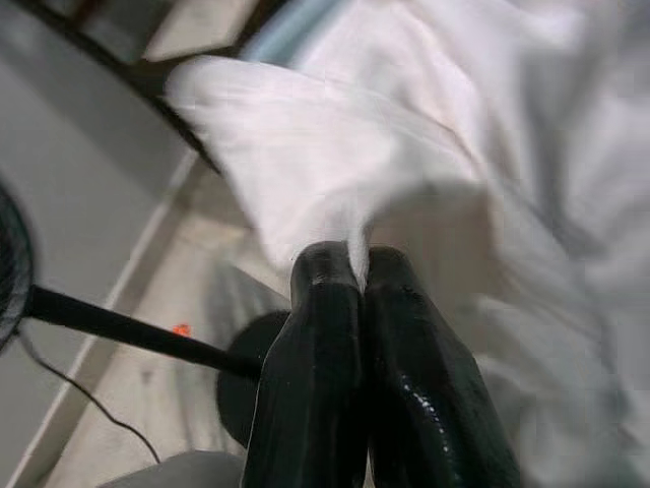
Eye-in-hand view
the spot at (462, 168) depth value (m) = 0.104
the spot at (66, 466) depth value (m) = 0.997
the spot at (358, 329) depth value (m) = 0.067
the spot at (229, 300) depth value (m) = 0.950
